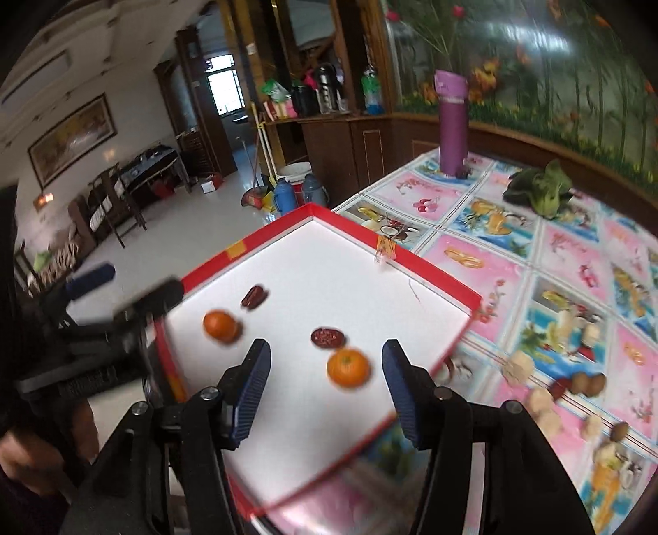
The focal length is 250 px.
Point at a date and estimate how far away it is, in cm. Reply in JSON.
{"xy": [327, 338], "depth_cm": 21.4}
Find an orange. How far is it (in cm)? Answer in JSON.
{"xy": [348, 366], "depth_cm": 17.2}
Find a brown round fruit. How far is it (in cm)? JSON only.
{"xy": [220, 324], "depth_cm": 21.3}
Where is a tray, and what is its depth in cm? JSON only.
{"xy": [313, 259], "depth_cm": 29.8}
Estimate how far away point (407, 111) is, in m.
1.13
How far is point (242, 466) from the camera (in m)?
0.15
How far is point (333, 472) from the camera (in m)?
0.14
